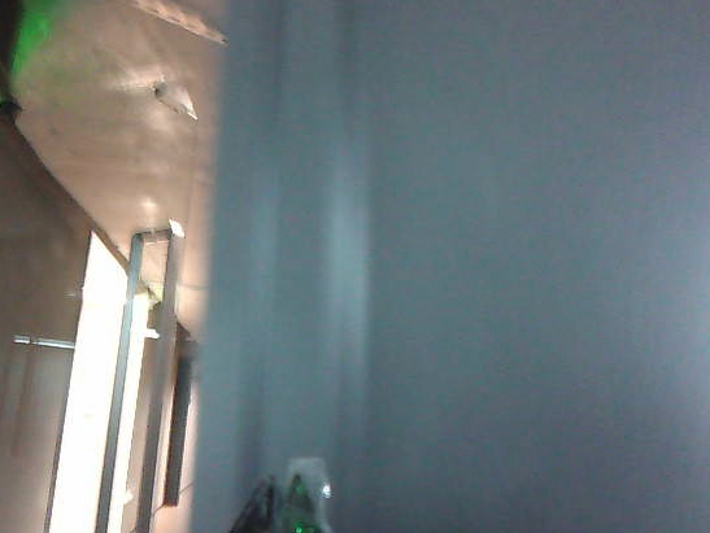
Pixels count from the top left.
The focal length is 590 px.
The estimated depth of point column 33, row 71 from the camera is 84in.
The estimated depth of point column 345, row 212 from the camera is 7in.
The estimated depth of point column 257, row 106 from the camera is 8in.
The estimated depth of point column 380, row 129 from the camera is 7in.
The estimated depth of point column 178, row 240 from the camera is 58in.
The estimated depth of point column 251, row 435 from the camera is 7in.
